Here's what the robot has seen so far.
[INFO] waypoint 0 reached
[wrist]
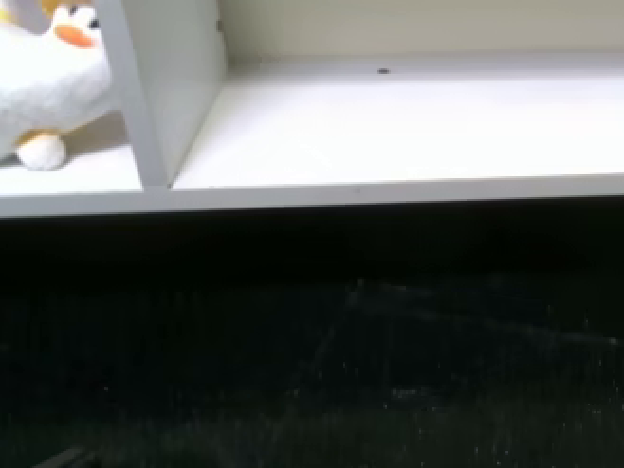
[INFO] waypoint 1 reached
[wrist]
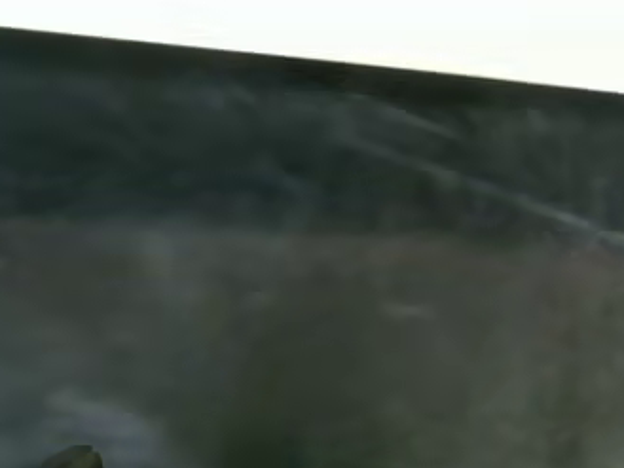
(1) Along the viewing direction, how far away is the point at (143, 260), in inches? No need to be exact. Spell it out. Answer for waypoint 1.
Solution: ten inches
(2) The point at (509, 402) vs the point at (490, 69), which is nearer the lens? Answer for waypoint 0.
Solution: the point at (509, 402)
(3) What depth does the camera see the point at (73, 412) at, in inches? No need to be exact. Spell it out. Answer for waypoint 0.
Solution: thirteen inches
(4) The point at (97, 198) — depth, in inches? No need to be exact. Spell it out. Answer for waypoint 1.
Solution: ten inches
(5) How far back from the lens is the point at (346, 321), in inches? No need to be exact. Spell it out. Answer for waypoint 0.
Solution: fourteen inches
